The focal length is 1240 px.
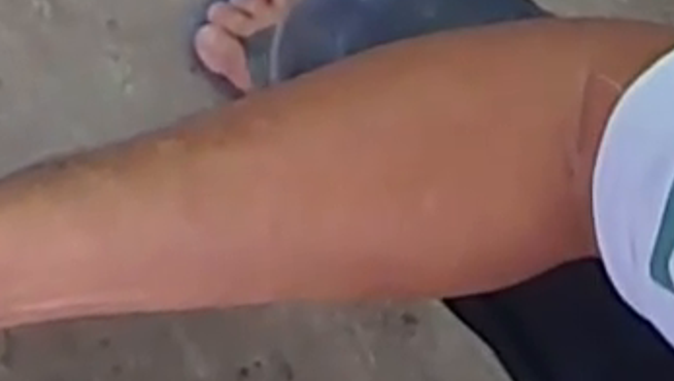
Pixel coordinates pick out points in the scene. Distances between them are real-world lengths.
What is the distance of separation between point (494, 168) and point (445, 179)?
16 mm

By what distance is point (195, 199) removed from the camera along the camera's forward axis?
0.406m

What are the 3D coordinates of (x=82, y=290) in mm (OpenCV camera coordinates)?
(-86, 34, 418)

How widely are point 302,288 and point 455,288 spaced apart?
0.052 meters

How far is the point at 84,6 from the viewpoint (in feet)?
3.144

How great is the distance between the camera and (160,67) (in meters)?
0.959

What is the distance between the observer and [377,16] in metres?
0.470

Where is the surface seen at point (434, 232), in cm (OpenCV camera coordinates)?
(3.2, 1.4, 40.5)

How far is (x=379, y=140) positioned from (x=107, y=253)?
0.099 m

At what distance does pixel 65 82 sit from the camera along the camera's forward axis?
0.959m

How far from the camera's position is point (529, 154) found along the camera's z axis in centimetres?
39.7

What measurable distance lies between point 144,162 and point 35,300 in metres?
0.061

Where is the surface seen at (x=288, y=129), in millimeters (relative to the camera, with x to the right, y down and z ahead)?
(-16, -20, 405)

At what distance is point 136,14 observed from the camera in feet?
3.153

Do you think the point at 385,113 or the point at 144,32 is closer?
the point at 385,113

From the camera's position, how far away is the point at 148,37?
96.0cm

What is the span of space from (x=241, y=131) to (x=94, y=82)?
57.4 centimetres

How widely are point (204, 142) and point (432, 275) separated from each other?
0.087m

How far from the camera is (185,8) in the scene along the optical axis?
95.9cm

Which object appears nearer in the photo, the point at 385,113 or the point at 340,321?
the point at 385,113

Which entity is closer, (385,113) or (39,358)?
(385,113)
